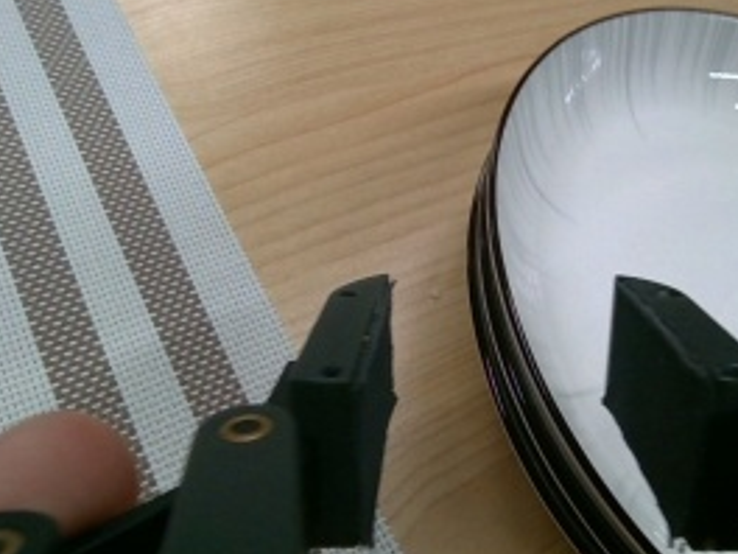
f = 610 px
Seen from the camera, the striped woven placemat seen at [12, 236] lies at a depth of 152 millimeters.
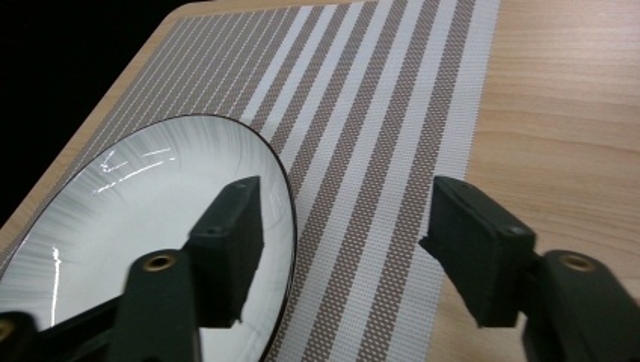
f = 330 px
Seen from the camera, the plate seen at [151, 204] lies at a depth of 209 millimeters.
